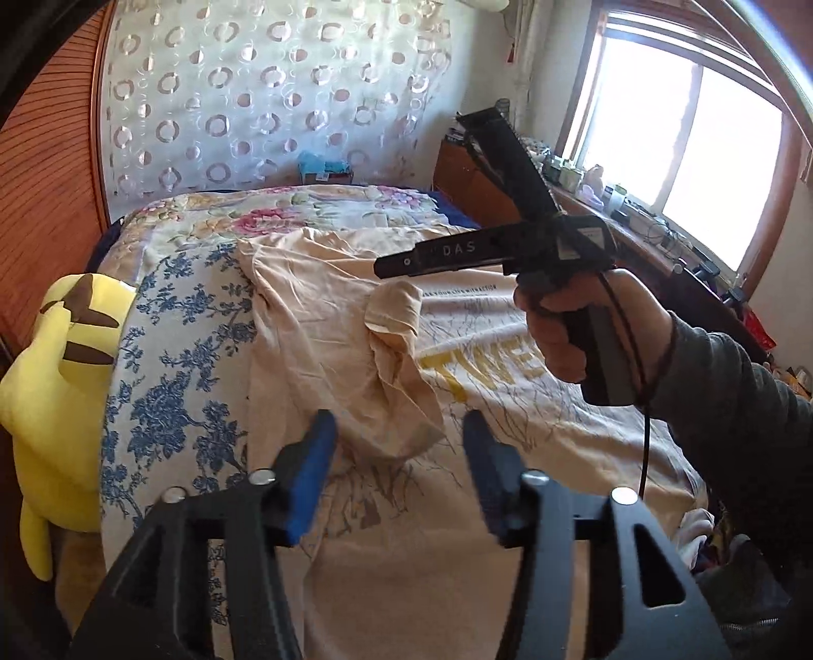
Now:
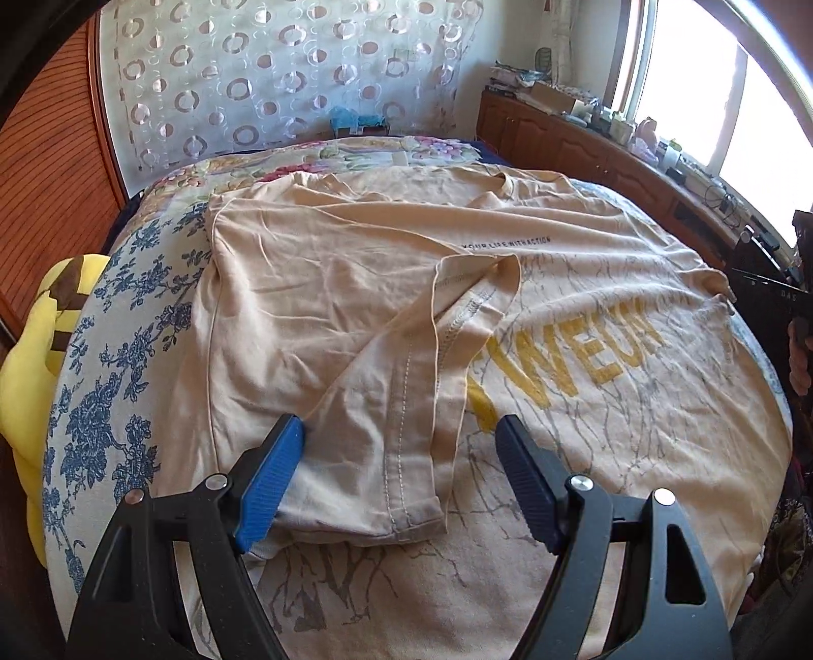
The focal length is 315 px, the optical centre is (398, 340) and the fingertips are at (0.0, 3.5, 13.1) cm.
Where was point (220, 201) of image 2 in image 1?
[251, 247]
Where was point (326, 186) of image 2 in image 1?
[330, 242]
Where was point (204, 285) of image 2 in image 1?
[260, 310]
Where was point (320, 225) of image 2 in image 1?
[332, 276]
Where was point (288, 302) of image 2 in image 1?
[317, 330]
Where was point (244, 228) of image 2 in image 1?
[277, 272]
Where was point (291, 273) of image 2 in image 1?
[316, 310]
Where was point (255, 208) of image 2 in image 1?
[282, 257]
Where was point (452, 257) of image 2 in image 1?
[429, 301]
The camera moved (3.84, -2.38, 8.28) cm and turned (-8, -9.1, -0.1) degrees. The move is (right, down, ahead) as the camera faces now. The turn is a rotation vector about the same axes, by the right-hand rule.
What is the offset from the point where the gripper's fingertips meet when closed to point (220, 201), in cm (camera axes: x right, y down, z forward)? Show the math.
Same point in image 1: (251, 247)
Lens distortion: too large to triangulate
Depth ≈ 20.5 cm
Right of the camera ≈ -14.2 cm
Down from the camera ≈ -11.1 cm
From the fingertips = (right, down, depth) - fingertips = (-14.2, -11.1, 20.5) - (0.0, 3.5, 13.1) = (-14.2, -14.6, 7.4) cm
Between the fingers? no
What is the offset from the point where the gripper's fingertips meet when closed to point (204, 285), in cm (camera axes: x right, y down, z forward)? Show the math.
Same point in image 1: (260, 310)
Lens distortion: too large to triangulate
Depth ≈ 14.7 cm
Right of the camera ≈ -10.6 cm
Down from the camera ≈ -3.0 cm
From the fingertips = (right, down, depth) - fingertips = (-10.6, -3.0, 14.7) - (0.0, 3.5, 13.1) = (-10.6, -6.5, 1.6) cm
Between the fingers? no
